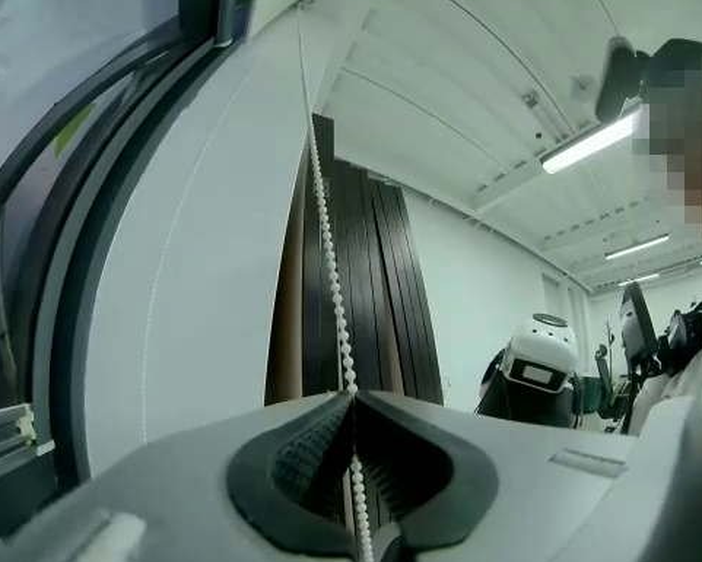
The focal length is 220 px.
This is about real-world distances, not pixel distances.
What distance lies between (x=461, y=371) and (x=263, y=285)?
6.825ft

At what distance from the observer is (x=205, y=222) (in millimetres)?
273

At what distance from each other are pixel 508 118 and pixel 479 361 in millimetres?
2189

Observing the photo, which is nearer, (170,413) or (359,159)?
(170,413)

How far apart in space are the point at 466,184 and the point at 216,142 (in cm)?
251.7

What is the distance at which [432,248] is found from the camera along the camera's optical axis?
2067mm

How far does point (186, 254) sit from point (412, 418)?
1.029ft

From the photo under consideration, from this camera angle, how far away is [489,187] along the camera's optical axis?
82.87 inches

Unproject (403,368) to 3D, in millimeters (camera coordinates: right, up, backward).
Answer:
(133, -221, -526)

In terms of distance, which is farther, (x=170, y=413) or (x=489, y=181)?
(x=489, y=181)

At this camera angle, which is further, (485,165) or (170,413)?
(485,165)

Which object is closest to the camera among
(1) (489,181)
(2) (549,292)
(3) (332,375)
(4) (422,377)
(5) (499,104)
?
(3) (332,375)

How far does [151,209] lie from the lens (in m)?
0.241

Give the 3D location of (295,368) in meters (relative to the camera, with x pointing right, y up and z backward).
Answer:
(-0.088, -0.139, -0.329)

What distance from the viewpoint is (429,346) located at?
1.906 feet

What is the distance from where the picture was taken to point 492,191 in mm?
2084

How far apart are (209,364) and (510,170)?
2706 mm

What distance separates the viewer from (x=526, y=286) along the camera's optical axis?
9.023ft

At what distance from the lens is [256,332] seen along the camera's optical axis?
0.269 meters

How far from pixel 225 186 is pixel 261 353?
0.255 meters

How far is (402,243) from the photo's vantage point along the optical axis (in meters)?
0.640

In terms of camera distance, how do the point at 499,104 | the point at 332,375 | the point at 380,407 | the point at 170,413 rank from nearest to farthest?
the point at 380,407 < the point at 170,413 < the point at 332,375 < the point at 499,104

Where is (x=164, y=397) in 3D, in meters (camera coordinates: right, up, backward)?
(-0.226, -0.140, -0.198)
